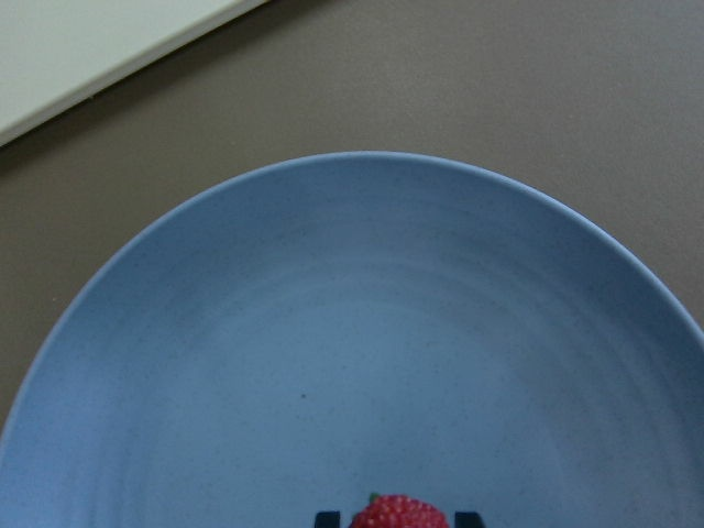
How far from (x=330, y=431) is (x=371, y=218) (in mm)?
75

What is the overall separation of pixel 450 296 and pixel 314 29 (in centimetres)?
13.4

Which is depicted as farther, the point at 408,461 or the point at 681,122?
the point at 681,122

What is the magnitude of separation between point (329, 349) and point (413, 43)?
13.3 cm

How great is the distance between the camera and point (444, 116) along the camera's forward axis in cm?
20.4

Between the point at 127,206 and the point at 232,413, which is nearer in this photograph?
the point at 232,413

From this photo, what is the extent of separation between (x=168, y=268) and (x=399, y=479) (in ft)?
0.35

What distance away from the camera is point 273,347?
0.18 metres

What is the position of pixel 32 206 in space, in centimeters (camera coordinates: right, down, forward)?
(-13.8, -2.4, 21.9)

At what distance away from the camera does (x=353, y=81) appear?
214mm

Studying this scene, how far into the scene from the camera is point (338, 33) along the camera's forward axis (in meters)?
0.22

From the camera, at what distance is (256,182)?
0.17 metres

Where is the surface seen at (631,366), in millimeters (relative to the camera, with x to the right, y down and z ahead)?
(87, 33, 159)

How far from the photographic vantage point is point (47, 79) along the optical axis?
0.23m

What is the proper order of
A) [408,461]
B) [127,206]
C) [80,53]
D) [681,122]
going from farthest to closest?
[80,53]
[127,206]
[681,122]
[408,461]

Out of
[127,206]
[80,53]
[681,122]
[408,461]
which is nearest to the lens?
[408,461]

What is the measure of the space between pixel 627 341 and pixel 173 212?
153 millimetres

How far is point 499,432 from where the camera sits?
167 mm

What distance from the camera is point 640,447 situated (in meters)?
0.16

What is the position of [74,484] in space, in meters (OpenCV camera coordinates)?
(-0.093, 0.074, 0.168)

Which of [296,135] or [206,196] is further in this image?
[296,135]

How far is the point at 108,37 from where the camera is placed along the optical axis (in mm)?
237

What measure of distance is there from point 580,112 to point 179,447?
193 millimetres
